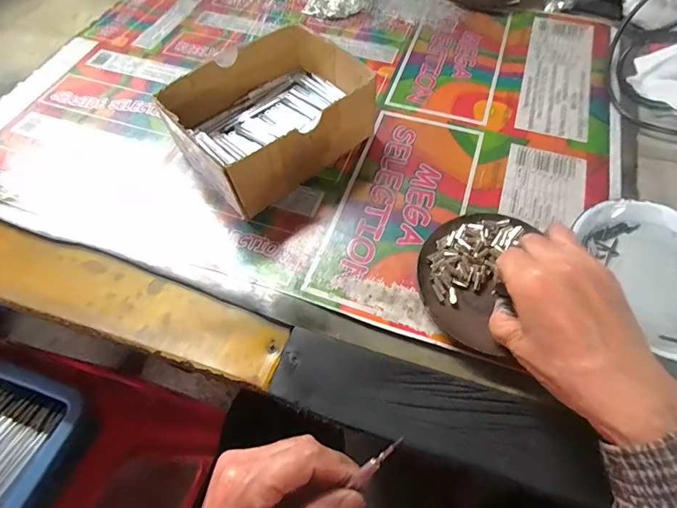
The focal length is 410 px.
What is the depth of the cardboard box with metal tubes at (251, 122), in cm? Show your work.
Edge pixels: (190, 165), (353, 56)
Actual size ≈ 18.1 cm
Apparent size = √((353 - 190)² + (165 - 56)²) = 196 px
Depth = focal length · actual size / apparent size = 410 · 18.1 / 196 = 37.9 cm
